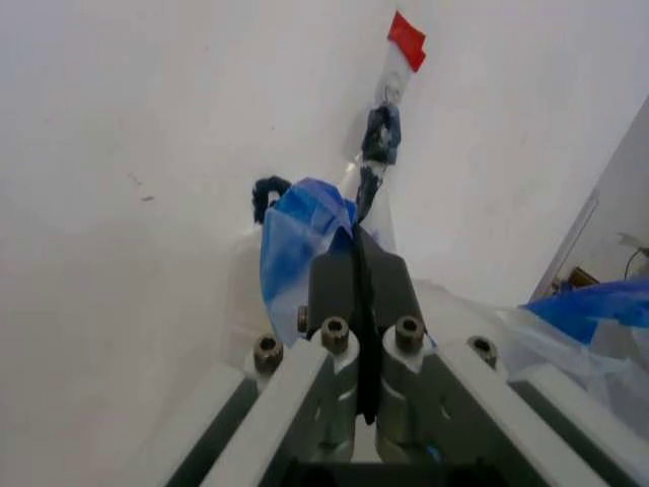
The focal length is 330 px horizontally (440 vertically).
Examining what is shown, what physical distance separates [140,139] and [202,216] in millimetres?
88

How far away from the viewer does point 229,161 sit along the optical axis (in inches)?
14.73

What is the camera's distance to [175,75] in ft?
1.059

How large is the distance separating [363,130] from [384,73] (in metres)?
0.057

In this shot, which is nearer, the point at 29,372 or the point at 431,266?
the point at 29,372

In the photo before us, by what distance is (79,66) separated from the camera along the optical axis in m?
0.292

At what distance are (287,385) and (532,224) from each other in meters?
0.679

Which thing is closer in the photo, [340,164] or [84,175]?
[84,175]

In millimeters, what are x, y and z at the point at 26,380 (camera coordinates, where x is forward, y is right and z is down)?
(371, -339, 116)

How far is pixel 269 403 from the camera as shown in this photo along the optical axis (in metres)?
0.066

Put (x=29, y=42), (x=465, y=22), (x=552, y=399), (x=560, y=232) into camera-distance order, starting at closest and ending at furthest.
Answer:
(x=552, y=399) < (x=29, y=42) < (x=465, y=22) < (x=560, y=232)

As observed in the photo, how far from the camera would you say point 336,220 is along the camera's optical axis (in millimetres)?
132

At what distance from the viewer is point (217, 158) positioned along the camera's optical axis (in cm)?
36.8

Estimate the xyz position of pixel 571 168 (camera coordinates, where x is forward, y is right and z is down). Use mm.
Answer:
(597, 448, -103)

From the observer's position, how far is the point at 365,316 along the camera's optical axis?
3.97 inches

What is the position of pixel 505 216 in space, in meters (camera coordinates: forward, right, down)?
(0.580, 0.319, -0.037)

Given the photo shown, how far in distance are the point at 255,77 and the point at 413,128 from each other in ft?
0.716

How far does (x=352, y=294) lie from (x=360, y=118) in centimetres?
34.3

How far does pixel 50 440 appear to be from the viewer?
40.7cm

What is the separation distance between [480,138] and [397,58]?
7.10 inches

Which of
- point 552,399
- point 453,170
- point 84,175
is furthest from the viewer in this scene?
point 453,170

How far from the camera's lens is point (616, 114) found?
0.585 meters

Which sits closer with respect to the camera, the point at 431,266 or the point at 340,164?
the point at 340,164
